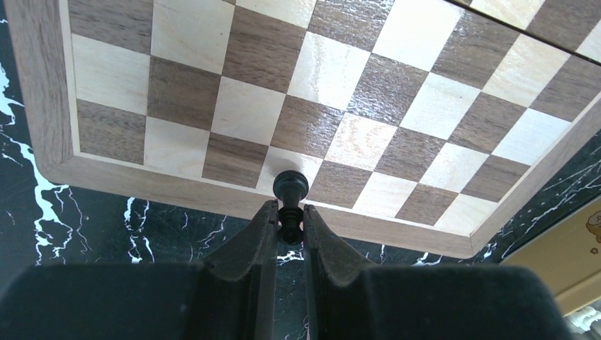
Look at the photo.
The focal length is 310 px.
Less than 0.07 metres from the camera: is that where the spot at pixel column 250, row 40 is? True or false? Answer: False
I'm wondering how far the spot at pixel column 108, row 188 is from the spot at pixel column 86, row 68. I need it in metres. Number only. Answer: 0.068
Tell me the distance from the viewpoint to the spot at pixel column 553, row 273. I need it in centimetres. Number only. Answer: 23.8
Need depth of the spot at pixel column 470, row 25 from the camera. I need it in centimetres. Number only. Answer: 13.2
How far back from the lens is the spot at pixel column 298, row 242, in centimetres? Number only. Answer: 13.9
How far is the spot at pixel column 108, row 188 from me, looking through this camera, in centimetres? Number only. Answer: 17.0
